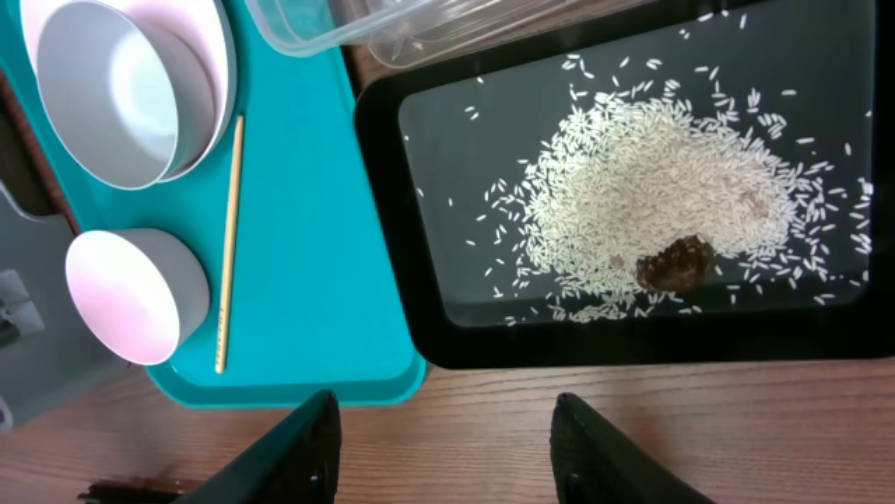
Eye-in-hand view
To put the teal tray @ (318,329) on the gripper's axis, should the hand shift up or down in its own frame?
In the tool frame, the vertical direction toward the teal tray @ (318,329) is down.
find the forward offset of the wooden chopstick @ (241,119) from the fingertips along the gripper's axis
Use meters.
Roughly 0.264 m ahead of the tips.
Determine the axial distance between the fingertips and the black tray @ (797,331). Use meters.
Approx. 0.141 m.
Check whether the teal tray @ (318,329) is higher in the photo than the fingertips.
Yes.
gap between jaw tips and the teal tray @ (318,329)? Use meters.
0.299 m from the fingertips.
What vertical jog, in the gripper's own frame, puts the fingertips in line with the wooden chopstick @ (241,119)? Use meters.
About 0.021 m up.
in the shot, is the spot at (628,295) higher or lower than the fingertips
In the shot, the spot at (628,295) appears higher than the fingertips.
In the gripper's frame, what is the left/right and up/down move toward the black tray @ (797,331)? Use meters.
Move the gripper 0.198 m to the right and 0.075 m down.
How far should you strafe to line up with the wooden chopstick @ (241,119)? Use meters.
0.149 m to the left.
